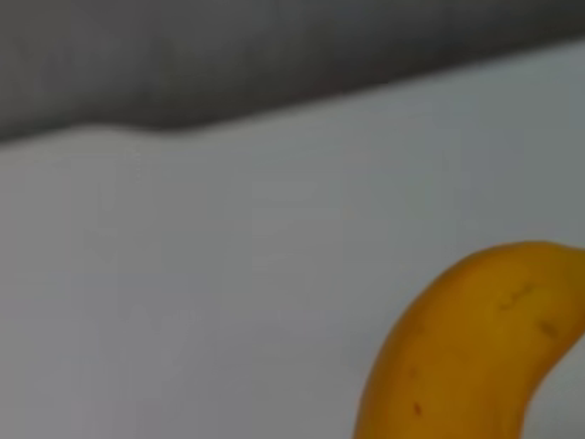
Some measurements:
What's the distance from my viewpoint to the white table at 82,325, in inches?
Roughly 13 in.
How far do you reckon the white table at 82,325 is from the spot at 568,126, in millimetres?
Roughly 240 mm.
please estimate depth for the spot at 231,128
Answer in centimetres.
Roughly 43 cm.
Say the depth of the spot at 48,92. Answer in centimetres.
Roughly 42 cm.
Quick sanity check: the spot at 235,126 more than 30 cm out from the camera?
Yes.
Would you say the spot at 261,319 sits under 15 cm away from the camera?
No.
